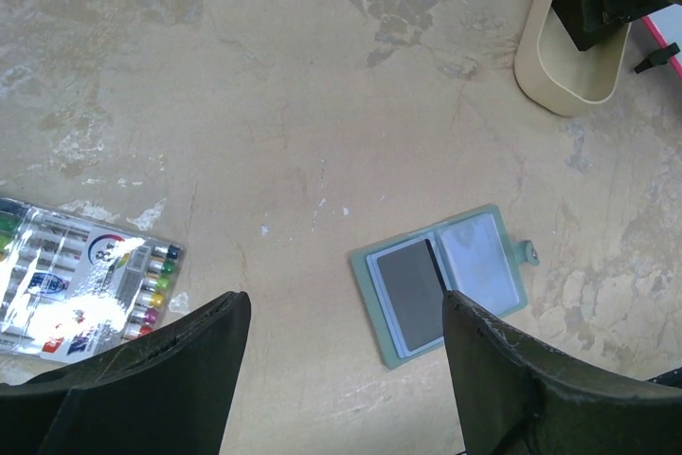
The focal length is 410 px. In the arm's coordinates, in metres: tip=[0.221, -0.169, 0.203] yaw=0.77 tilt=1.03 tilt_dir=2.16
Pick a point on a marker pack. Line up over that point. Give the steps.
Marker pack: at (68, 279)
Spot straight below the gripper: (286, 300)
Gap right in the image ~ -0.149 m
Gap up in the image ~ 0.013 m
Image right, in the arm's axes = (cos(yaw), sin(yaw)) = (cos(0.77), sin(0.77)) = (0.718, 0.696)
Image up, in the arm's axes = (-sin(yaw), cos(yaw)) = (-0.696, 0.718)
Move = gap right * image right + gap up * image up = -0.149 * (0.718, 0.696) + 0.013 * (-0.696, 0.718) = (-0.116, -0.094) m
Target = tip + move = (0.221, -0.169) + (-0.116, -0.094) = (0.105, -0.263) m
Distance to move = sqrt((-0.116)**2 + (-0.094)**2) = 0.149 m
Lined up before the move (within 0.02 m)? 0.149 >= 0.02, so no
